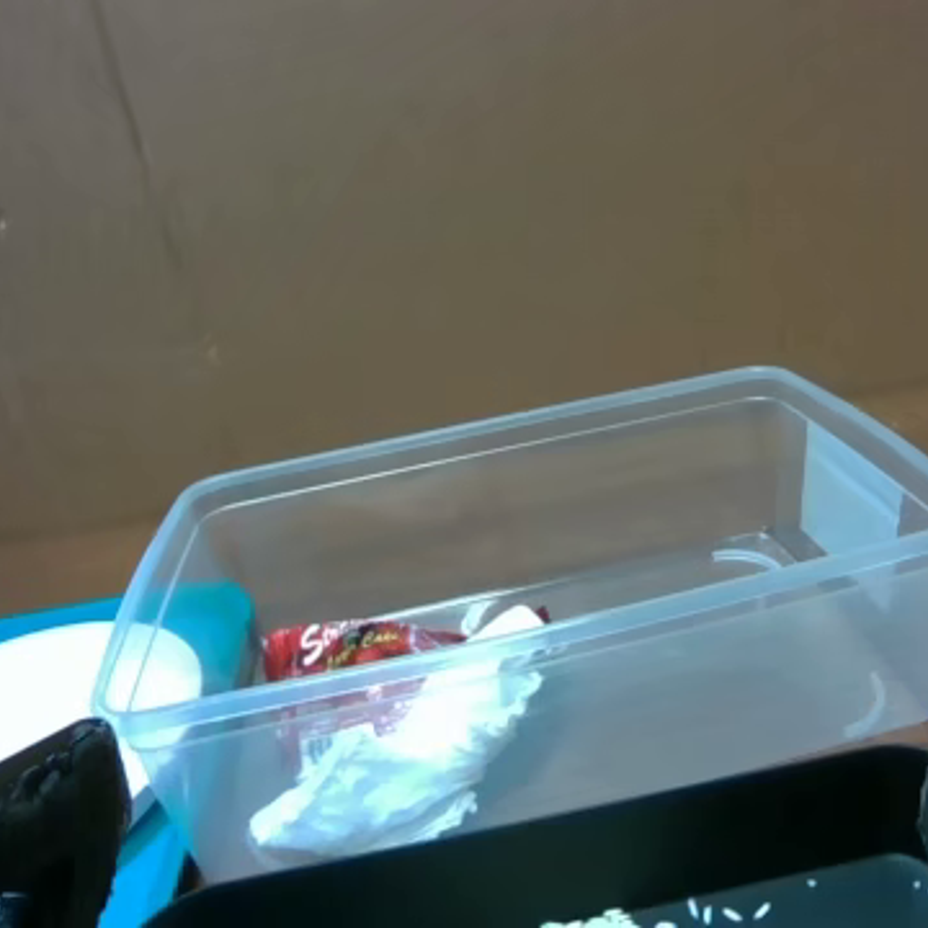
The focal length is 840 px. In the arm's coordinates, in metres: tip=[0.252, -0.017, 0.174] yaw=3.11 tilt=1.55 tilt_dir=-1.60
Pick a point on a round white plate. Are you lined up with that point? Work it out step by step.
Round white plate: at (9, 694)
Going straight down, the gripper lands: below the image
Error right in the image ≈ -0.291 m
Error up in the image ≈ 0.255 m
Image right, in the arm's axes = (cos(yaw), sin(yaw)) = (cos(3.11), sin(3.11)) = (-1.000, 0.032)
Image up, in the arm's axes = (-sin(yaw), cos(yaw)) = (-0.032, -1.000)
Move = error right * image right + error up * image up = -0.291 * (-1.000, 0.032) + 0.255 * (-0.032, -1.000) = (0.283, -0.264) m
Target = tip + move = (0.252, -0.017) + (0.283, -0.264) = (0.535, -0.281) m
Distance to move = sqrt(0.283^2 + (-0.264)^2) = 0.387 m
Lined up (within 0.02 m)? 0.387 >= 0.02, so no
